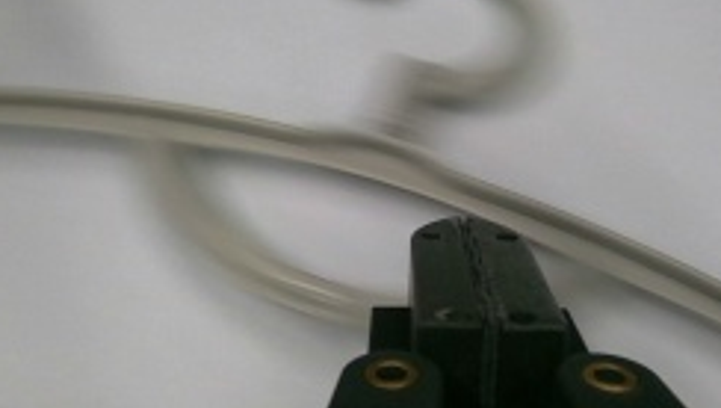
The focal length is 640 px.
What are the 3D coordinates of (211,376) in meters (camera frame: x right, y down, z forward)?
(-0.036, 0.042, 0.155)

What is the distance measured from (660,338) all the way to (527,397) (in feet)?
0.327

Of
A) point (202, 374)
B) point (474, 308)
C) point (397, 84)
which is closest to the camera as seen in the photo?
point (474, 308)

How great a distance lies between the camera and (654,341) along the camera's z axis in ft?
0.514

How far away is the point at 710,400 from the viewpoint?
14.8 centimetres

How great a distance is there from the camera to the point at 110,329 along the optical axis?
6.41 inches

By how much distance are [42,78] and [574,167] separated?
0.535 feet

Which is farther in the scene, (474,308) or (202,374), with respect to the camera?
(202,374)

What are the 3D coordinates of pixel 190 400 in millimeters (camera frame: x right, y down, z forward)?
(-40, 46, 153)

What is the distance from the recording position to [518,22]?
0.688ft

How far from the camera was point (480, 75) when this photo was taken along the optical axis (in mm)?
199

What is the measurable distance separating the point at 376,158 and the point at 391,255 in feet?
0.098

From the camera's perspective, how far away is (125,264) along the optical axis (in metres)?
0.171

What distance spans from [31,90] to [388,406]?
17.8 centimetres

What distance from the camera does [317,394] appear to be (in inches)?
5.97

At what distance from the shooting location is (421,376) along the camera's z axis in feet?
0.230

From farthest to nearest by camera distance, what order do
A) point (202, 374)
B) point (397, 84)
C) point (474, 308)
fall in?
point (397, 84)
point (202, 374)
point (474, 308)

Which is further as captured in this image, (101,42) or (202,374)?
(101,42)

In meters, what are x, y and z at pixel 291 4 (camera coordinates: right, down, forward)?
(-0.023, -0.066, 0.218)

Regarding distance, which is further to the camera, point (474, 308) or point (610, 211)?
point (610, 211)

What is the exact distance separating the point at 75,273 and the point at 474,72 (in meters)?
0.128

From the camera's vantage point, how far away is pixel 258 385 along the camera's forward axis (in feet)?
0.504

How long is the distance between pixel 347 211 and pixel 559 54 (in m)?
0.087
